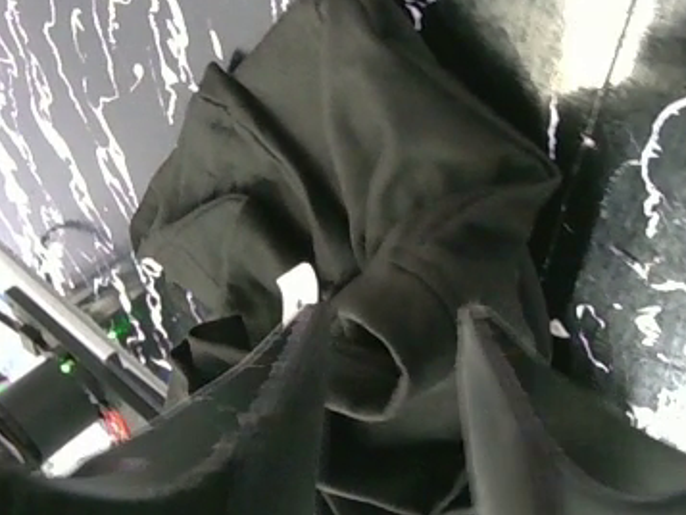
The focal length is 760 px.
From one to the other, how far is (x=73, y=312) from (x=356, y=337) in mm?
445

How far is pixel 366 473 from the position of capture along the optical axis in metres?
0.21

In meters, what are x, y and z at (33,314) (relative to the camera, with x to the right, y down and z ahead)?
(-0.245, 0.044, 0.619)

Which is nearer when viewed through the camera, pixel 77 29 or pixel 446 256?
pixel 446 256

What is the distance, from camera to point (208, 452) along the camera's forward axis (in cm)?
8.1

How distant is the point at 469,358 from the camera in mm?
117

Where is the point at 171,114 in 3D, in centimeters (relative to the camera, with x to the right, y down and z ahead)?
(-6.7, -5.7, 30.0)

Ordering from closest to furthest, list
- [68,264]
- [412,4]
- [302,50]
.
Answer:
[412,4], [302,50], [68,264]

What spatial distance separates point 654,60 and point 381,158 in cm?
6.7

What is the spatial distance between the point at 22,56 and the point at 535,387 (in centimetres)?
34.3

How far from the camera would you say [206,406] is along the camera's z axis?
9.6 cm

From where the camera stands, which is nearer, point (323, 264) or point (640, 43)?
point (640, 43)

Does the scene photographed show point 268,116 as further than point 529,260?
Yes

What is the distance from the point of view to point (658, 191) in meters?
0.17

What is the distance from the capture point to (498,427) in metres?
0.09

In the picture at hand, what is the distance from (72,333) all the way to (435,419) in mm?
442

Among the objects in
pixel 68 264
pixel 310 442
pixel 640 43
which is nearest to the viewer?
pixel 310 442

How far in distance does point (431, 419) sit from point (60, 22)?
23.0 cm

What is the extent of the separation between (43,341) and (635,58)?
0.57 metres

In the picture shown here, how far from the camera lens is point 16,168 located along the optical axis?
466mm

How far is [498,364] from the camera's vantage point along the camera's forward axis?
0.11 m

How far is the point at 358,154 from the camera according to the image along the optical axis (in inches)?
7.56

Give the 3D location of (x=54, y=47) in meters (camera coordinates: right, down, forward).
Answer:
(-0.127, -0.093, 0.337)
